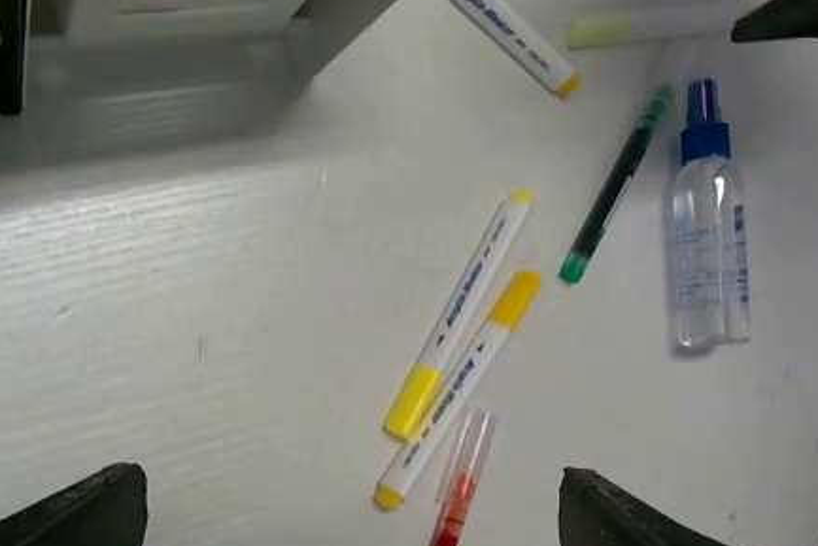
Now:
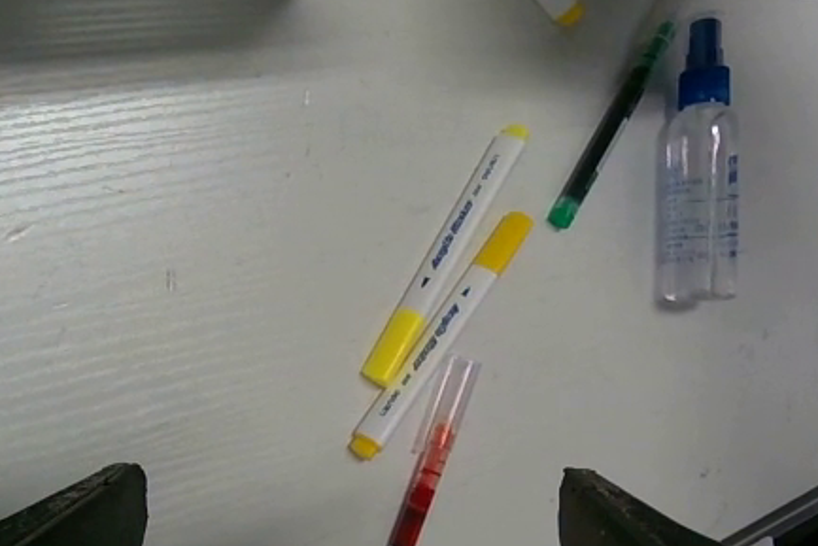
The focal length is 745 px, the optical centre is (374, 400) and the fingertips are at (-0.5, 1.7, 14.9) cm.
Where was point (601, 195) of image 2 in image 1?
[610, 249]
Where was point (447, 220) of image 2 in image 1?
[460, 281]
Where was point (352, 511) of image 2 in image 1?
out of view
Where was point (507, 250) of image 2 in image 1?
[519, 306]
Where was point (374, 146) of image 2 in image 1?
[388, 217]
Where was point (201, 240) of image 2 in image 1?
[229, 311]
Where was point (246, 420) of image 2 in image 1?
[275, 476]
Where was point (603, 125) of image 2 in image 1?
[608, 184]
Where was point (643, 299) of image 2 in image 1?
[659, 346]
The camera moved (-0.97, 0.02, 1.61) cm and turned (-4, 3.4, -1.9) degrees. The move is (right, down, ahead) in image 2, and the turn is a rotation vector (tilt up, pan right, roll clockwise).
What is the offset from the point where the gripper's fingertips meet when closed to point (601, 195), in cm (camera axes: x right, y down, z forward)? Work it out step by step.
Match in image 1: (610, 249)
Lens distortion: small
Without the rotation = (610, 249) rotated by (4, -3.4, 1.9) degrees = (571, 204)
Shift in x = 571 - 601 = -30 px
Pixels from centre = 571 - 374 = 197 px
Depth = (focal length * move right - pixels from centre * move ahead) / shift = (745 * (-0.97) - 197 * 1.61) / (-30) = (-722.65 - 317.17) / (-30) = -1039.82 / (-30) = 34.7 cm
Right of the camera = (x - centre x) * depth / focal length = (601 - 374) * 34.7 / 745 = 10.6 cm
Down from the camera = (y - centre y) * depth / focal length = (195 - 400) * 34.7 / 745 = -9.5 cm
From the fingertips = (right, down, depth) - fingertips = (10.6, -9.5, 34.7) - (-0.5, 1.7, 14.9) = (11.1, -11.2, 19.8) cm
Would the fingertips close on that exact spot? no
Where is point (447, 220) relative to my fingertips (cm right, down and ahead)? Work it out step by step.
Match in image 1: (460, 281)
Lens distortion: small
Without the rotation = (460, 281) rotated by (4, -3.4, 1.9) degrees = (421, 230)
Shift in x = 421 - 447 = -26 px
Pixels from centre = 421 - 374 = 47 px
Depth = (focal length * move right - pixels from centre * move ahead) / shift = (745 * (-0.97) - 47 * 1.61) / (-26) = (-722.65 - 75.67) / (-26) = -798.32 / (-26) = 30.7 cm
Right of the camera = (x - centre x) * depth / focal length = (447 - 374) * 30.7 / 745 = 3.0 cm
Down from the camera = (y - centre y) * depth / focal length = (220 - 400) * 30.7 / 745 = -7.4 cm
From the fingertips = (right, down, depth) - fingertips = (3.0, -7.4, 30.7) - (-0.5, 1.7, 14.9) = (3.5, -9.1, 15.8) cm
Would the fingertips close on that exact spot? no
